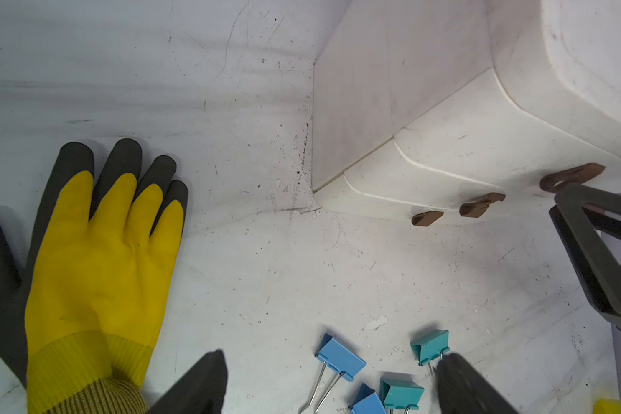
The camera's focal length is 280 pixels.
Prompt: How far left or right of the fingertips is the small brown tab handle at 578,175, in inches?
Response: right 7.1

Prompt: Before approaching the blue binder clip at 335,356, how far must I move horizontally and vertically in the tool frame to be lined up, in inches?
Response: left 0.1; down 7.0

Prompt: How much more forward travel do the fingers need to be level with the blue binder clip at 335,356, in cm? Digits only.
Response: 13.8

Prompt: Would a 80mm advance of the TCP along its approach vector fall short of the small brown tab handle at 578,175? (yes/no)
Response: Yes

